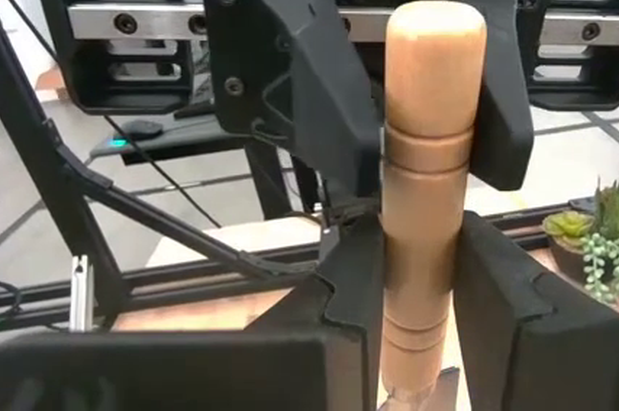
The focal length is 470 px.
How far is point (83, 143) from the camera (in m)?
3.847
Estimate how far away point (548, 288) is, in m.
0.069
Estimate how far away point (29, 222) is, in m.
2.900
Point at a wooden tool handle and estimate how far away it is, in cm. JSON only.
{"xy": [437, 29], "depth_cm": 7.1}
